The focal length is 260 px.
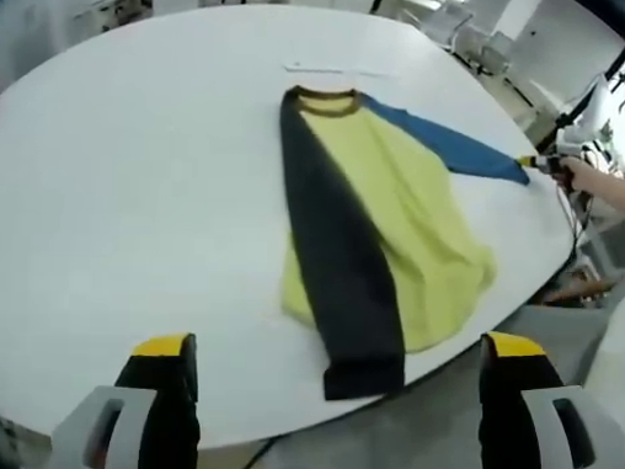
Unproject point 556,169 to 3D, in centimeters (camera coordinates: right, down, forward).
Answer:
(54.4, -14.5, 37.8)

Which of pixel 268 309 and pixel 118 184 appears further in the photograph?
pixel 118 184

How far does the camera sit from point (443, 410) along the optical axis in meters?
0.231

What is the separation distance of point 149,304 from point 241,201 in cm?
16.3

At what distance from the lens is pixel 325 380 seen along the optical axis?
230 millimetres

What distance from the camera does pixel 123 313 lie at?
0.220m

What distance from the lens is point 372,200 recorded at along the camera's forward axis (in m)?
0.322

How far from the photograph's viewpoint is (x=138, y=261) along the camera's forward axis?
0.249 m

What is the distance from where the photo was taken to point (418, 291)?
285 millimetres

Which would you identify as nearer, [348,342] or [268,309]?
[348,342]

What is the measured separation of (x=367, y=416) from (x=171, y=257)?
10.70 inches

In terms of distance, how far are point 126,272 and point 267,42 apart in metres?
0.602

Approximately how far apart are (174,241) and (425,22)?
2465 millimetres

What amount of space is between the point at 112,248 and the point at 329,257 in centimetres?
26.4

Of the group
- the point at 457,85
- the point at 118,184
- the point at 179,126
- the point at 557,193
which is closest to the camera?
the point at 118,184

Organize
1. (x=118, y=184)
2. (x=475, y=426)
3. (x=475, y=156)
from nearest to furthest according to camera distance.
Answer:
1. (x=475, y=426)
2. (x=118, y=184)
3. (x=475, y=156)

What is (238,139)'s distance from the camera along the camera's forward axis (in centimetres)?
35.1

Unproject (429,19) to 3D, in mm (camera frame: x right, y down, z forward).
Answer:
(964, -1869, 1504)

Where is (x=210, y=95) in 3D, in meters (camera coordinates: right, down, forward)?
(-0.186, -0.243, 0.391)

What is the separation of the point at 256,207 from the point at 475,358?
1.140 ft

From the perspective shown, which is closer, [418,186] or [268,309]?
[268,309]

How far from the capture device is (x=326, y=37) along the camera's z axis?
59.5 cm

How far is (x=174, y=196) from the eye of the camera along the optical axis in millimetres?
293
